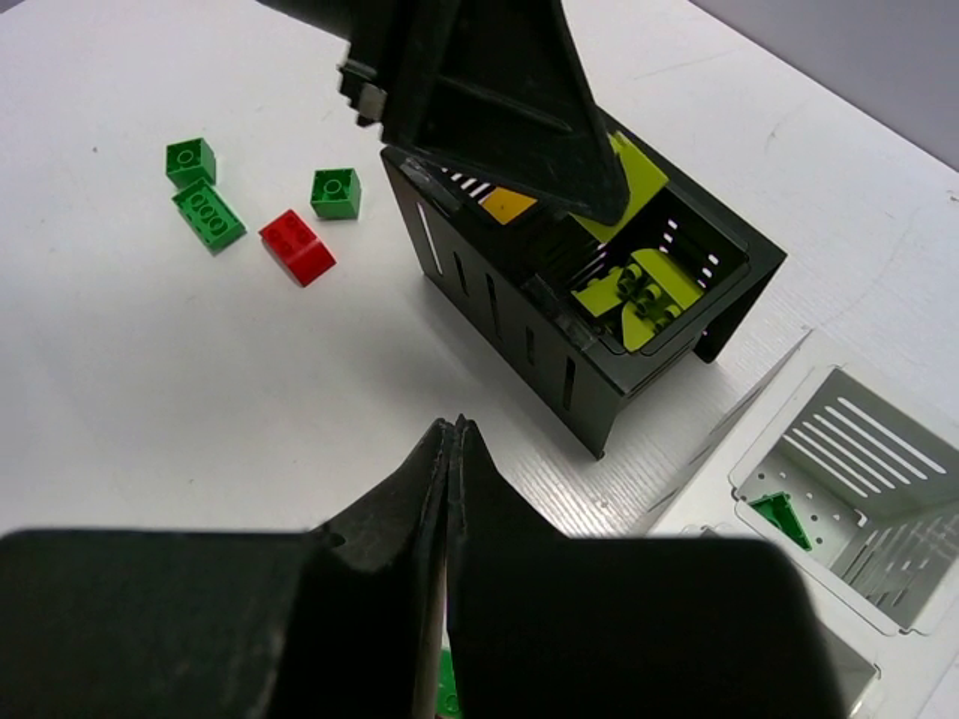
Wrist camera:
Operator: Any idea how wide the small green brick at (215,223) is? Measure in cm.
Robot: 3.1 centimetres.
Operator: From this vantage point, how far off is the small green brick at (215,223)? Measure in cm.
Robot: 46.8 centimetres.
